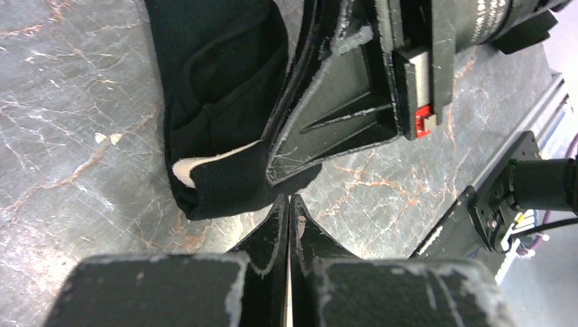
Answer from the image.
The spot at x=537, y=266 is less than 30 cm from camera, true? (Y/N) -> N
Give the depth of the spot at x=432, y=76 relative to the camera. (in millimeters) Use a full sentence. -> In camera coordinates, the spot at x=432, y=76 has a depth of 130 mm.
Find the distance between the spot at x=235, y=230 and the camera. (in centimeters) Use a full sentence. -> The spot at x=235, y=230 sits 19.2 cm from the camera.
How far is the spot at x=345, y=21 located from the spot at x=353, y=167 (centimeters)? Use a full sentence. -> The Euclidean distance from the spot at x=345, y=21 to the spot at x=353, y=167 measures 14.9 cm.
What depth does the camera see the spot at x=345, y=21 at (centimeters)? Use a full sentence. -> The spot at x=345, y=21 lies at roughly 11.6 cm from the camera.
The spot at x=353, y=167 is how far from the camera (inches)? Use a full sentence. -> Seen from the camera, the spot at x=353, y=167 lies at a depth of 9.8 in.
